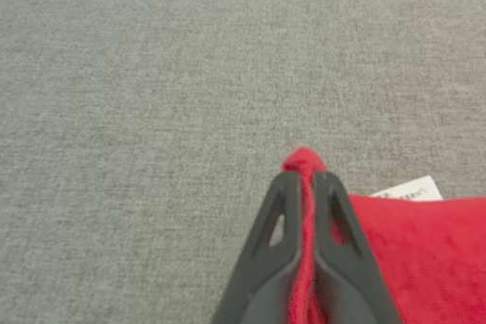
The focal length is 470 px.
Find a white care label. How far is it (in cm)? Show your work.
Position in the image: (416, 190)
Endpoints: (372, 194), (437, 187)
Size in the image = √((437 − 372)² + (194 − 187)²) = 65 px
True size ≈ 2.0 cm
Distance from the camera = focal length × true size ÷ size in the image = 470 × 2.0 ÷ 65 = 14.5 cm
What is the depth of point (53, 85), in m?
0.171
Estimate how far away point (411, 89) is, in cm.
16.8
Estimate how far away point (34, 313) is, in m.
0.116
